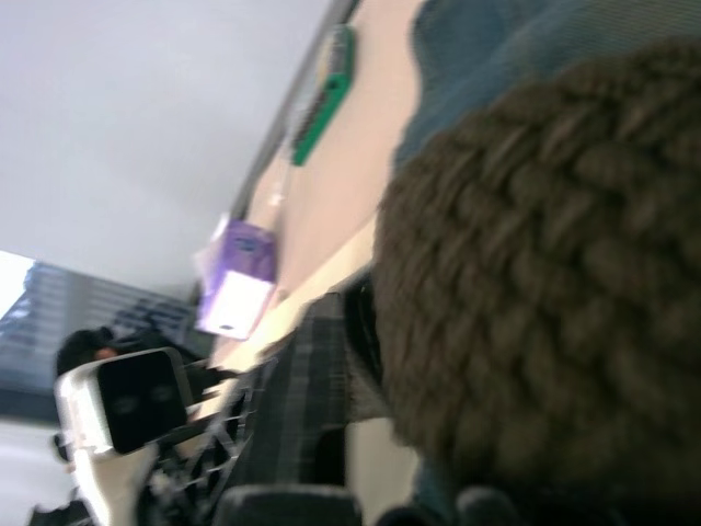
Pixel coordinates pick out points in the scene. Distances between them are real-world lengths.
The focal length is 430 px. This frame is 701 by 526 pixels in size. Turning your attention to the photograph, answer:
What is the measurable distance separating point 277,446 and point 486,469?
3.1 cm

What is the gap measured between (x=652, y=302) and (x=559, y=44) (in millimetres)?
134

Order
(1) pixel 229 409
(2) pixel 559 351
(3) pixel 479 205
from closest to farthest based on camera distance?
(2) pixel 559 351, (3) pixel 479 205, (1) pixel 229 409

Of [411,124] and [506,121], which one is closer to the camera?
[506,121]

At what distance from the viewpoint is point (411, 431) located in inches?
3.09

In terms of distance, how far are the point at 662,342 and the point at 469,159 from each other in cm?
5.1

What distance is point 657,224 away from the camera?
0.185 feet

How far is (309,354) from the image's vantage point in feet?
0.276

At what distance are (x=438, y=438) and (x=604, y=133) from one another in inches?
2.26

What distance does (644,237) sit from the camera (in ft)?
0.185

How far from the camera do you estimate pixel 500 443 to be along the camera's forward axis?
62 mm

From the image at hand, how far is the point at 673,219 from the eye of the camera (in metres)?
0.056

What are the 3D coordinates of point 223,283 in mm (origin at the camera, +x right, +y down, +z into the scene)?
(-140, 24, 474)

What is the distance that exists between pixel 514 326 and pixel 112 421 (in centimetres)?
17.5

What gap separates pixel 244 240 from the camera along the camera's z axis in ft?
1.719

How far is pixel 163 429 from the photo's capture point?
186mm

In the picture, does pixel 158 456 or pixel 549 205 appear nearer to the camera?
pixel 549 205

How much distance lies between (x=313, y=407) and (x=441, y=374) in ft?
0.074

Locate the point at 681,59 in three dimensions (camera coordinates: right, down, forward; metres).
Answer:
(0.058, -0.036, 0.075)

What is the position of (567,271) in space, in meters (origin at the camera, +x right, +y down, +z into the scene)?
(0.031, 0.001, 0.062)

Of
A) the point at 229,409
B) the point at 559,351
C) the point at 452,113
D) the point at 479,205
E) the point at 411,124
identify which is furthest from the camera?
the point at 411,124

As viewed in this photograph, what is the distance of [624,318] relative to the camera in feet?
0.179

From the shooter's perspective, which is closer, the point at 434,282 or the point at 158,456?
the point at 434,282
